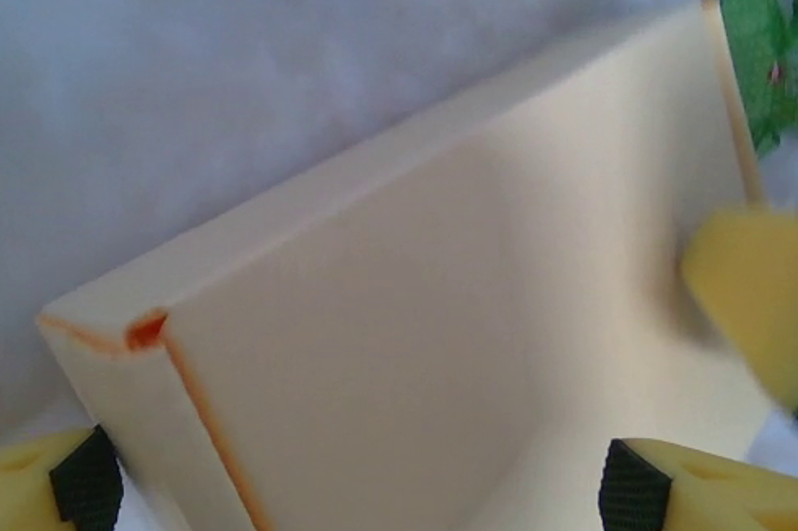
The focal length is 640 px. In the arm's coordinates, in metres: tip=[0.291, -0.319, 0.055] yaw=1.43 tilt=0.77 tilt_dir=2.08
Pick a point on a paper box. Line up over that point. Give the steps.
Paper box: at (373, 375)
Going straight down, the gripper lands at: (362, 467)
Offset right in the image ≈ 0.000 m
Offset up in the image ≈ 0.015 m
Image right, in the arm's axes = (cos(yaw), sin(yaw)) = (cos(1.43), sin(1.43)) = (0.140, 0.990)
Image up, in the arm's axes = (-sin(yaw), cos(yaw)) = (-0.990, 0.140)
Move = offset right · image right + offset up · image up = 0.000 · (0.140, 0.990) + 0.015 · (-0.990, 0.140) = (-0.015, 0.002) m
Goal = tip + move = (0.291, -0.319) + (-0.015, 0.002) = (0.276, -0.317) m
Length of the move = √((-0.015)² + 0.002²) = 0.015 m
Lined up before moving (within 0.02 m)? 0.015 < 0.02, so yes
